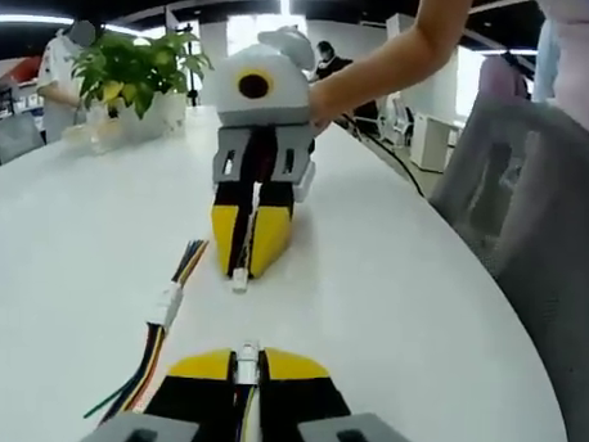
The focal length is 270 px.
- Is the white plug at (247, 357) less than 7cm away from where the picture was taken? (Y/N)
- N.
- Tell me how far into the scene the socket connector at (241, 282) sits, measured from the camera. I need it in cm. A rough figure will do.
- Somewhere near 16cm.
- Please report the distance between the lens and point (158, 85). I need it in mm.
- That's 567mm.
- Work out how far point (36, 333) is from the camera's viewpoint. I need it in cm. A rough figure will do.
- Its depth is about 10cm.
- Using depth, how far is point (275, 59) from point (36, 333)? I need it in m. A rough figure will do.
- Best guess: 0.25m.
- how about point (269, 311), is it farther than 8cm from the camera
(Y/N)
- Y.
